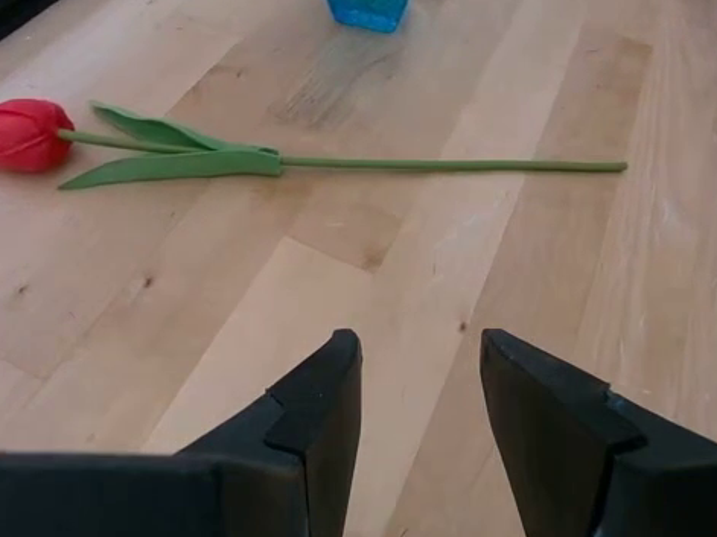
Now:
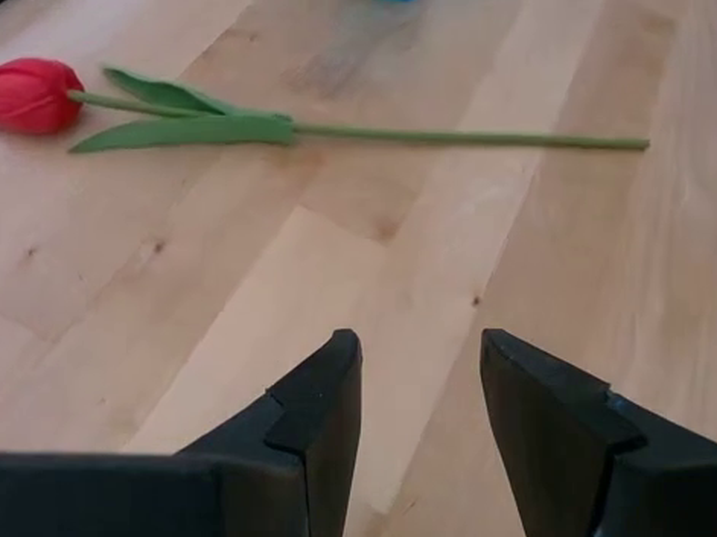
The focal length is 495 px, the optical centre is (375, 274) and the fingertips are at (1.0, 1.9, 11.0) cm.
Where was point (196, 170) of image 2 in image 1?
[185, 203]
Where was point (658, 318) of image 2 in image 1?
[642, 336]
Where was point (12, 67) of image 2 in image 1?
[3, 109]
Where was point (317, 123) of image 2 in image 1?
[303, 155]
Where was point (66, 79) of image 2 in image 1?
[56, 119]
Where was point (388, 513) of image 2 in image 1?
out of view
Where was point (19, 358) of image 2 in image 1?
[9, 396]
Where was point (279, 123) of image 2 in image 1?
[266, 157]
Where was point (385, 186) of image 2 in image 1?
[371, 214]
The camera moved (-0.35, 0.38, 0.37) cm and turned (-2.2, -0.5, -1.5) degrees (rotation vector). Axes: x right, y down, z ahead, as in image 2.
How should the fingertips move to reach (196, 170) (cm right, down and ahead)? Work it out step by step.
Match in image 1: (185, 203)
Lens distortion: small
Corrected for the turn = (185, 203) rotated by (2.2, 0.5, 1.5) degrees = (191, 179)
Disparity in y = 179 - 170 = 9 px, too small to triangulate
Estimated depth ~ 23.0 cm
Right of the camera = (x - centre x) * depth / focal length = (196 - 375) * 23.0 / 495 = -8.3 cm
Down from the camera = (y - centre y) * depth / focal length = (170 - 274) * 23.0 / 495 = -4.8 cm
From the fingertips = (right, down, depth) - fingertips = (-8.3, -4.8, 23.0) - (1.0, 1.9, 11.0) = (-9.3, -6.7, 12.0) cm
Between the fingers? no
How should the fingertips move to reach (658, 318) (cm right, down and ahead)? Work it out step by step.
Match in image 1: (642, 336)
Lens distortion: small
Corrected for the turn = (642, 336) rotated by (2.2, 0.5, 1.5) degrees = (645, 324)
Disparity in x = 645 - 658 = -13 px
Pixels from centre = 645 - 375 = 270 px
Depth = (focal length * move right - pixels from centre * move ahead) / disparity = (495 * (-0.35) - 270 * 0.37) / (-13) = (-173.25 - 99.9) / (-13) = -273.15 / (-13) = 21.0 cm
Right of the camera = (x - centre x) * depth / focal length = (658 - 375) * 21.0 / 495 = 12.0 cm
Down from the camera = (y - centre y) * depth / focal length = (318 - 274) * 21.0 / 495 = 1.9 cm
From the fingertips = (right, down, depth) - fingertips = (12.0, 1.9, 21.0) - (1.0, 1.9, 11.0) = (11.0, 0.0, 10.0) cm
Between the fingers? no
